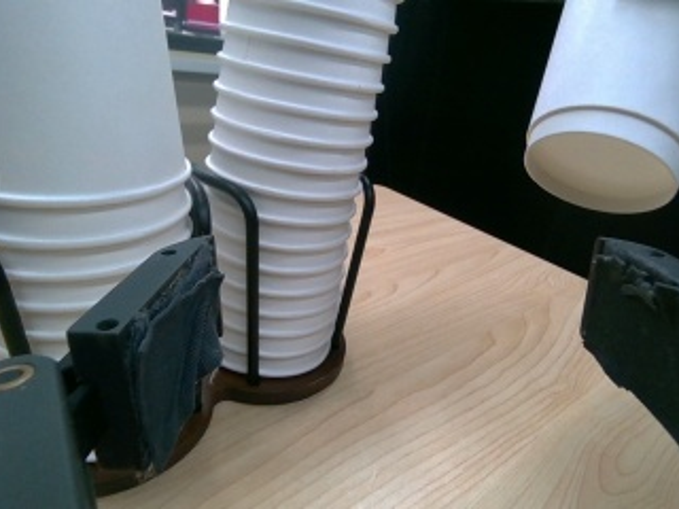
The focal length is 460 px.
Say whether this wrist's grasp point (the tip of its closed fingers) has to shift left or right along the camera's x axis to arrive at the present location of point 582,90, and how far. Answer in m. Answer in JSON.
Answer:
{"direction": "right", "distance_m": 0.077}

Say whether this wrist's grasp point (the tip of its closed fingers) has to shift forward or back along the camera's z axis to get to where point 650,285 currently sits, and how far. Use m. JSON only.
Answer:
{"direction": "back", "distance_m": 0.031}

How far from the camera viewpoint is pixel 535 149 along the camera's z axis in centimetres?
18.7

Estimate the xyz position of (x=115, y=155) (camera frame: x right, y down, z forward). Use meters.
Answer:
(-0.078, -0.035, 0.164)

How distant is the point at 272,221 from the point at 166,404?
0.532ft

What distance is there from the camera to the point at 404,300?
40.9 cm

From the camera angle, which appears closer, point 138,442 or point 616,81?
point 138,442

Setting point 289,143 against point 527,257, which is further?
point 527,257

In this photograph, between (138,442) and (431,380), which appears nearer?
(138,442)

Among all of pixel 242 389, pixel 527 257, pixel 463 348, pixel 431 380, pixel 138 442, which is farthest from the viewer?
pixel 527 257

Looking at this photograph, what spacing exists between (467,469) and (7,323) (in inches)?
8.90

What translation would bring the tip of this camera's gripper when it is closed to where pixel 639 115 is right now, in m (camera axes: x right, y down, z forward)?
(0.093, -0.051, 0.048)

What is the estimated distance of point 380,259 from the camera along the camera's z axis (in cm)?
47.9

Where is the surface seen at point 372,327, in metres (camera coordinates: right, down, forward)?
(0.026, 0.058, 0.364)

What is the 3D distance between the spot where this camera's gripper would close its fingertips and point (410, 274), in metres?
0.35

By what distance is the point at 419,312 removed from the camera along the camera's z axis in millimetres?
395

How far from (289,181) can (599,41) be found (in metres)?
0.14

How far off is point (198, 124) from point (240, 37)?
1581mm

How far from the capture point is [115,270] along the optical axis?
17.6 centimetres

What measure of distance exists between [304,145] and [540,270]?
1.258ft

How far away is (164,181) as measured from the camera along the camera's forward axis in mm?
184

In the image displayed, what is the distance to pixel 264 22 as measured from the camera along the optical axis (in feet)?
0.69

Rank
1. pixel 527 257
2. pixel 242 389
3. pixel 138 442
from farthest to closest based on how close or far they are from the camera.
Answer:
pixel 527 257, pixel 242 389, pixel 138 442

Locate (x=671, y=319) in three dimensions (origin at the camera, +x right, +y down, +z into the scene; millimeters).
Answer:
(56, 11, 75)

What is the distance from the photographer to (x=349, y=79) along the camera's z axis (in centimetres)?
21.9

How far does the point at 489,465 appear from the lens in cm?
25.4

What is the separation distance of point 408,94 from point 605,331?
1526 mm
